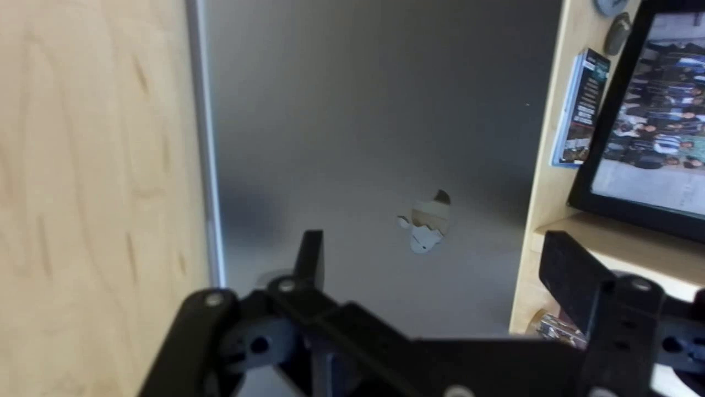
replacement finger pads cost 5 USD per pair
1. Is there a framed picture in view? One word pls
Yes
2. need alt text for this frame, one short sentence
Black gripper in front of a grey panel set between light wood surfaces.
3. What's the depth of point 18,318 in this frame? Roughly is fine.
about 132 millimeters
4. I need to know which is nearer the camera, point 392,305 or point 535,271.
point 392,305
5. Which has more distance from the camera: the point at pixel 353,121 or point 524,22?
point 524,22
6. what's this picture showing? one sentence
A wrist-camera view of black gripper fingers facing a smooth grey panel with a small sticker-like patch, with light wood on the left and a shelf holding a black-framed group photo on the right.
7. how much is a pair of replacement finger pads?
5 USD
